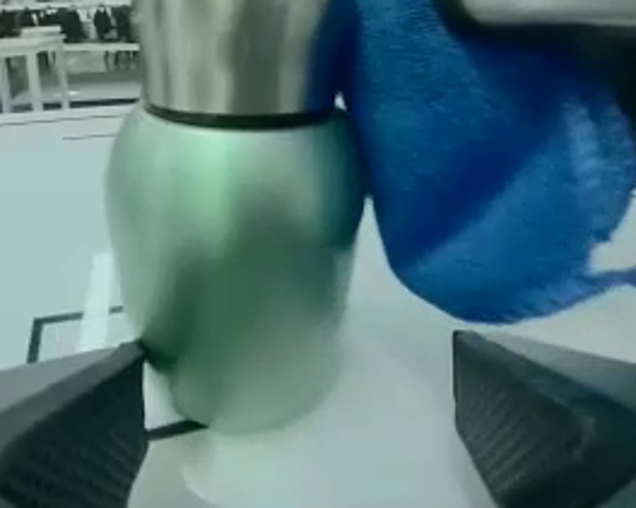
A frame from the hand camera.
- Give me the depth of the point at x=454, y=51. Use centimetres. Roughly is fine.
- About 8 cm.
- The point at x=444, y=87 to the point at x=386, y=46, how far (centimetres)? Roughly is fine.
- About 2 cm.
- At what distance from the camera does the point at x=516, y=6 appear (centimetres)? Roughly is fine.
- About 7 cm.
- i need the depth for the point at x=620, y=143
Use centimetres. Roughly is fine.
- About 8 cm.
